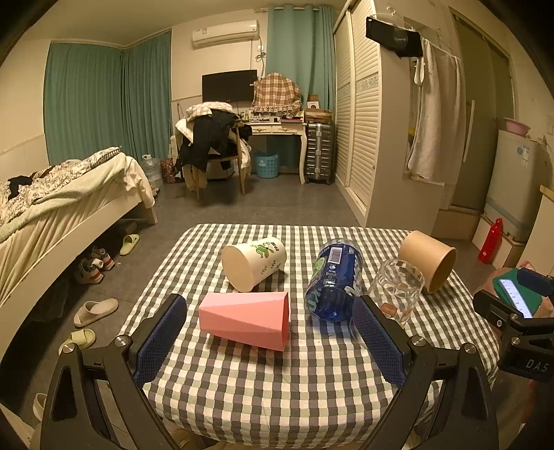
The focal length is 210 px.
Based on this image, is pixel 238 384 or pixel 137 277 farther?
pixel 137 277

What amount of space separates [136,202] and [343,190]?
190.4 centimetres

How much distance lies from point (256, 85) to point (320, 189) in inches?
60.63

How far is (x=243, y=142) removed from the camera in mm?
1880

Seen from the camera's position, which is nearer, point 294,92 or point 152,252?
point 152,252

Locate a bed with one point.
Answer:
(52,207)

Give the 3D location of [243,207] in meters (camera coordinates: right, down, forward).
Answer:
(-0.223, -0.260, 1.874)

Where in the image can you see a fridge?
[516, 187]

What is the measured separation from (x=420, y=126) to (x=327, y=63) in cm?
179.8

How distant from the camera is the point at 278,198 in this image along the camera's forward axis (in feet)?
6.726

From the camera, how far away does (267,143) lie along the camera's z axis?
8.423ft

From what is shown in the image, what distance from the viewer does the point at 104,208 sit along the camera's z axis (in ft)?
3.330

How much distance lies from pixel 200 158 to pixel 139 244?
839 millimetres

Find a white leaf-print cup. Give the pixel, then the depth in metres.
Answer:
(252, 261), 0.279 metres

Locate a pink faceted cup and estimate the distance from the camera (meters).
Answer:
(248, 318), 0.204 meters

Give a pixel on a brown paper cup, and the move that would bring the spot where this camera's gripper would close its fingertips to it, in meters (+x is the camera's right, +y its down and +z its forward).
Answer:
(427, 260), offset (0.248, 0.002, 0.134)

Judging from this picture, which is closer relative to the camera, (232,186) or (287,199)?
(287,199)

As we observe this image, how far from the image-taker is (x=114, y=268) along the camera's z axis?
1.099 metres

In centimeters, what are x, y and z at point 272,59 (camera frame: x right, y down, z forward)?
(4.2, -226.2, 202.9)

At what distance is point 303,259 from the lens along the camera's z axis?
0.374 meters

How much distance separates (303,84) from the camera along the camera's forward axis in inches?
85.18

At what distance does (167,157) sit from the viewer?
2699mm

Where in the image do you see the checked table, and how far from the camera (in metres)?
(277, 380), 0.188 metres
